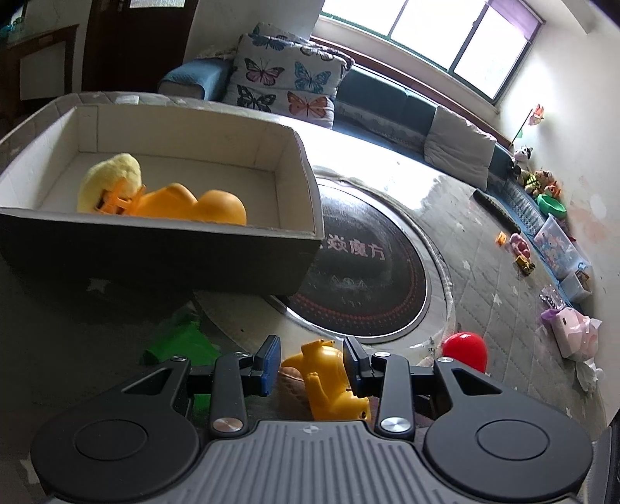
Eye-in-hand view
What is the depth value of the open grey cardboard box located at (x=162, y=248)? 169 mm.
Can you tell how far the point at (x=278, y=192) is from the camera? 322 mm.
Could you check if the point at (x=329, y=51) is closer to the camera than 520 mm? No.
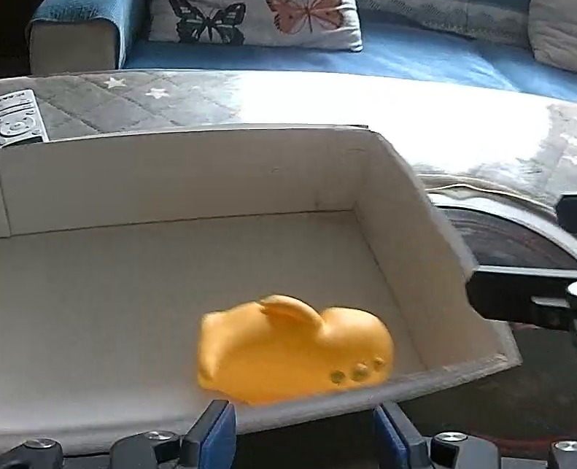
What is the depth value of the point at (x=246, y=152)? 335 mm.
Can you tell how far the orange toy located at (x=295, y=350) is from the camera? 239 mm.
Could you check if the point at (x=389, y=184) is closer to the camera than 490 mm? Yes.
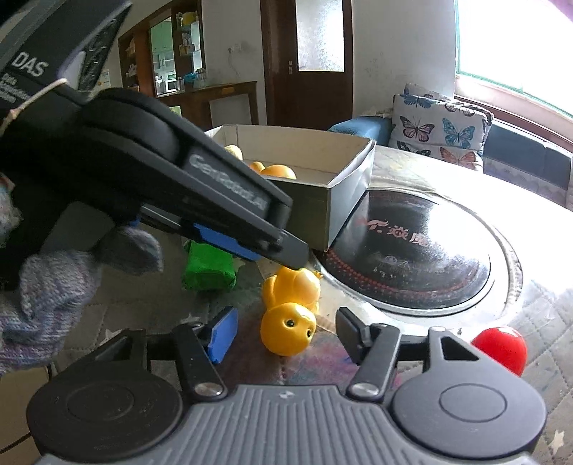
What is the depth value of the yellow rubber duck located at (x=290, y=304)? 163 mm.
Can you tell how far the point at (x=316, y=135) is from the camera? 382 mm.
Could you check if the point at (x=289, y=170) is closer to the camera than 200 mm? No.
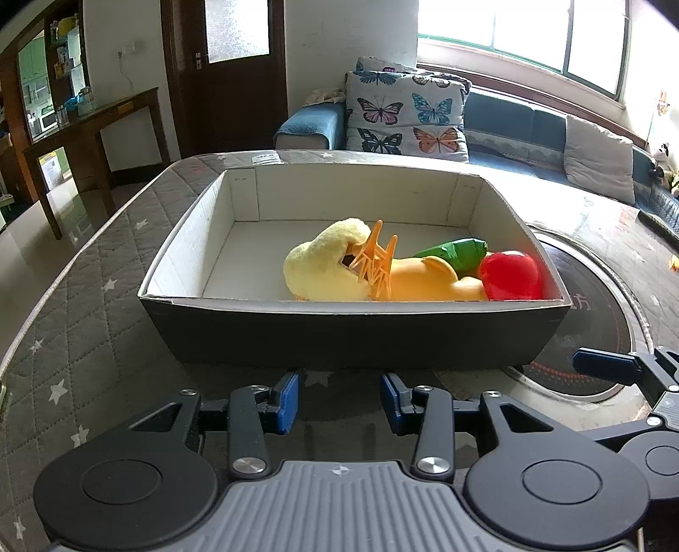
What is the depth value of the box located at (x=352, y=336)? 179 mm.
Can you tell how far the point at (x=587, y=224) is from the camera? 389 mm.
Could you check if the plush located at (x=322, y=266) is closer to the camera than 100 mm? No.
